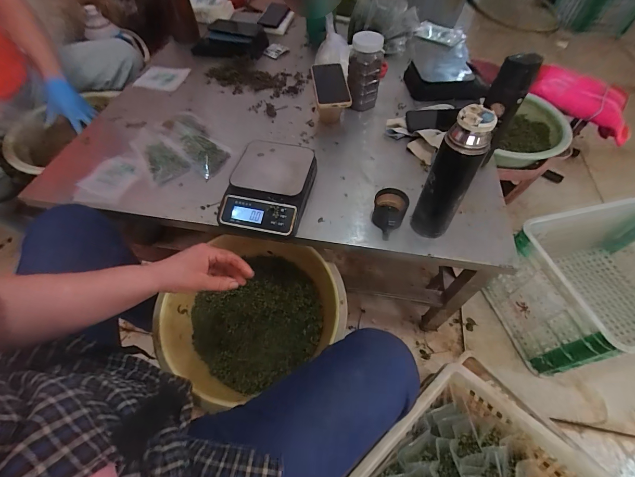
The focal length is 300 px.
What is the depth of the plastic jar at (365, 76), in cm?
76.3
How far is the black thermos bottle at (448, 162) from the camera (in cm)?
48.6
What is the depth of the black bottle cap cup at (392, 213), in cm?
57.4
